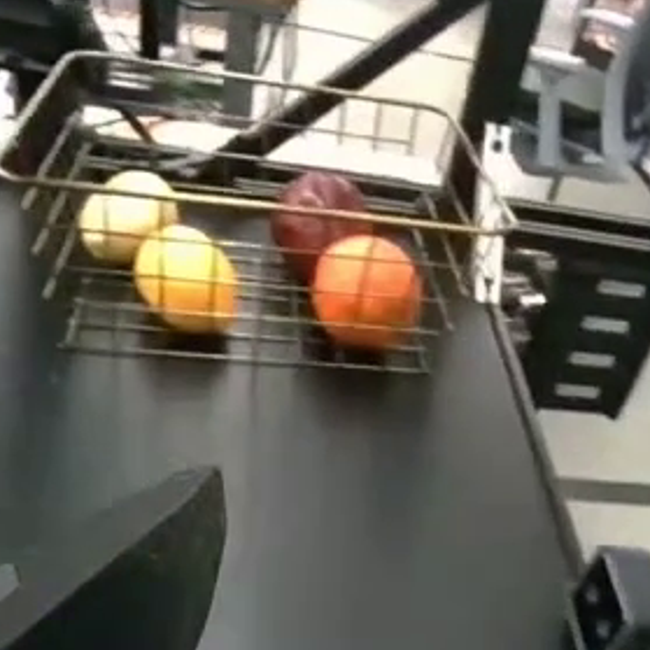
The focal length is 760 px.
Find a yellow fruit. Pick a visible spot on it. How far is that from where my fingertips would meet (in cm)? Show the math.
Where the fingertips would meet: at (485, 507), depth ≈ 11.0 cm
Yellow fruit: at (185, 271), depth ≈ 46.8 cm
Ahead = object depth - fingertip depth = 46.8 - 11.0 = 35.8 cm
Right of the fingertips ≈ -15.3 cm
Down from the fingertips ≈ -8.4 cm
Total distance = √(ahead² + right² + down²) = √(35.8² + (-15.3)² + (-8.4)²) = 39.8 cm
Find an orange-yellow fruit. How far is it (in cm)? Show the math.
Position in the image: (366, 283)
Edges: (313, 292), (420, 292)
Apparent size = 420 - 313 = 107 px
True size ≈ 7.0 cm
Distance from the camera = focal length · true size / apparent size = 760 · 7.0 / 107 = 49.7 cm
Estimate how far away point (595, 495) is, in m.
1.84
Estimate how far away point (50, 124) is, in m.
0.59
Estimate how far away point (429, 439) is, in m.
0.47
